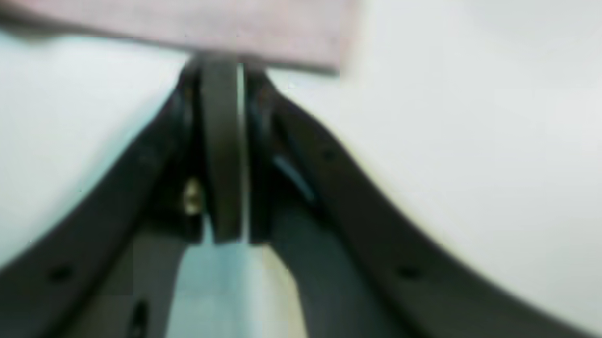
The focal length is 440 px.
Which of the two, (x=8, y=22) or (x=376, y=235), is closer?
(x=376, y=235)

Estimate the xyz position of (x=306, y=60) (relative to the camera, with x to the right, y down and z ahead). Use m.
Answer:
(0.001, -0.032, 0.127)

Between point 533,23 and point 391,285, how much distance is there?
96mm

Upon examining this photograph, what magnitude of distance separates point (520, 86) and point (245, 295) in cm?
9.0

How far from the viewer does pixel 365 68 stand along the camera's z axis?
125 mm

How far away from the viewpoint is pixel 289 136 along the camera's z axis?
0.089m

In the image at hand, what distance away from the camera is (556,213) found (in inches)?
4.65

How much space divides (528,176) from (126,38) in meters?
0.119

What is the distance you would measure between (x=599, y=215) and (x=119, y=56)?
135mm

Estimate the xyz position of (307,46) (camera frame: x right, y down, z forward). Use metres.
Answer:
(0.002, -0.036, 0.128)

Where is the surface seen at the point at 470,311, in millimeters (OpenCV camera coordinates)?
(19, 16, 57)

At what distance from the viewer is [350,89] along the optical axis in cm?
12.5

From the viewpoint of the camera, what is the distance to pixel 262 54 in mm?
129

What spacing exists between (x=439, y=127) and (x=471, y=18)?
3.2cm

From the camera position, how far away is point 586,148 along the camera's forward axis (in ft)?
0.390

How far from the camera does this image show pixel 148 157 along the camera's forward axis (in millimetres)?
81

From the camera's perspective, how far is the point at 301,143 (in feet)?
0.284

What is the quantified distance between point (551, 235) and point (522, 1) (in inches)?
2.40

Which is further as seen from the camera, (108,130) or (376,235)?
(108,130)

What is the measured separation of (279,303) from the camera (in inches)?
4.76
